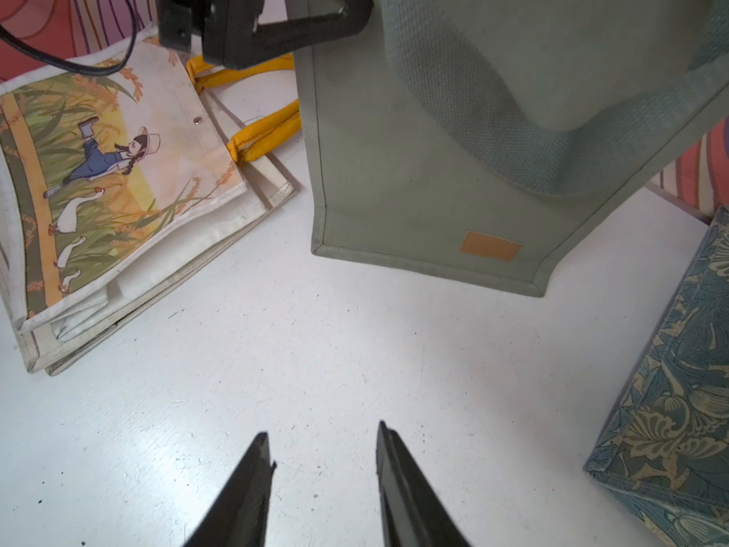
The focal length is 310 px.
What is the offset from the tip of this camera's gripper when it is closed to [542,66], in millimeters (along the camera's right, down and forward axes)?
(103, -152, 80)

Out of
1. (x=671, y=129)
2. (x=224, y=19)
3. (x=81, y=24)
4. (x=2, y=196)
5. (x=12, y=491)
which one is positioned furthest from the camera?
(x=81, y=24)

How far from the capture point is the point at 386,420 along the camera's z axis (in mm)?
289

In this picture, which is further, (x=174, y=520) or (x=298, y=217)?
(x=298, y=217)

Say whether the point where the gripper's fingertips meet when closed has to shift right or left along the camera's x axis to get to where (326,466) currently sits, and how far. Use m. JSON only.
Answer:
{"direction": "left", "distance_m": 0.025}

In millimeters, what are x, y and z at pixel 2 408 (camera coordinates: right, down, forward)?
(-357, 124, 259)

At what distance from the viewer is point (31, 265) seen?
0.275 meters

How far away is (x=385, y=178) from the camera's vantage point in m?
0.266

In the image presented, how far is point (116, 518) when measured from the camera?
0.788 ft

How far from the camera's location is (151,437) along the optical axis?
0.264 metres

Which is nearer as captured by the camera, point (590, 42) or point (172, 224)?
point (590, 42)

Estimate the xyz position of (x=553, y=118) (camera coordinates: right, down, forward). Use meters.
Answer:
(0.110, -0.086, 0.197)

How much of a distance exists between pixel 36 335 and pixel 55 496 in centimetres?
14.0

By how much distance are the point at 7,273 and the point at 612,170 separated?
21.44 inches

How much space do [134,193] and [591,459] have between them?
0.513m

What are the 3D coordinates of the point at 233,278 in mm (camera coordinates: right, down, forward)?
(-148, 5, 326)

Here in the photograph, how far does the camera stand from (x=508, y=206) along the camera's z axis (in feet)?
0.893

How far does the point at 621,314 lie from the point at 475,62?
30.5cm

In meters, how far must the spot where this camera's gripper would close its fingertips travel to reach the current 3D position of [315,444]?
0.207

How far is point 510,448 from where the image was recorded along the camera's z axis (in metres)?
0.291

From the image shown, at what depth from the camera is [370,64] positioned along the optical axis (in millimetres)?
192

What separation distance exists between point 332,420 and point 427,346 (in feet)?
0.378

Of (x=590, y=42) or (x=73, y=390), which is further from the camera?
(x=73, y=390)

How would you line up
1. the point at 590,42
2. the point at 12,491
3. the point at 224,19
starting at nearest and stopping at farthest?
the point at 224,19
the point at 590,42
the point at 12,491

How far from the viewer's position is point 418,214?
29.5 cm

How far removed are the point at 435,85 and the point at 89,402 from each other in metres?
0.387

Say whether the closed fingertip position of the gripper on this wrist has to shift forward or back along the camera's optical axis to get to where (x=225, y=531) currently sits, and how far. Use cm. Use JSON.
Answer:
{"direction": "back", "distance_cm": 3.9}
